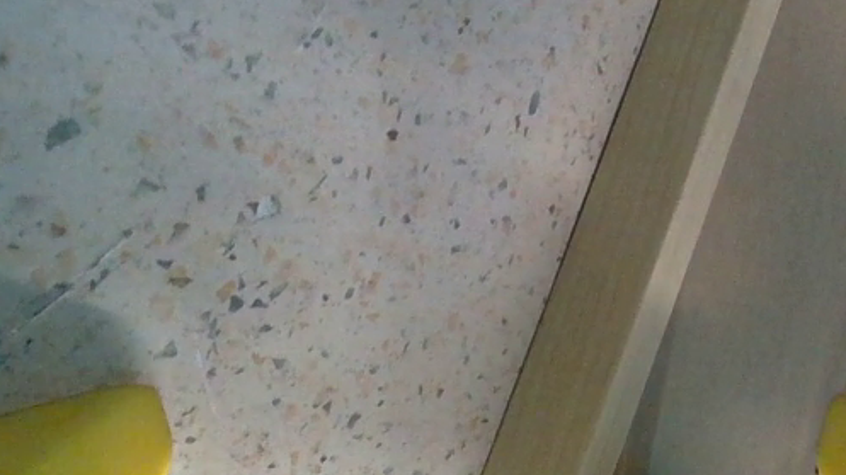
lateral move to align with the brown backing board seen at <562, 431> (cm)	right: 1.8
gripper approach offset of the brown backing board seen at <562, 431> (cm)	5.0
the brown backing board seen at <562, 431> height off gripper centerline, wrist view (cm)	down: 5.5
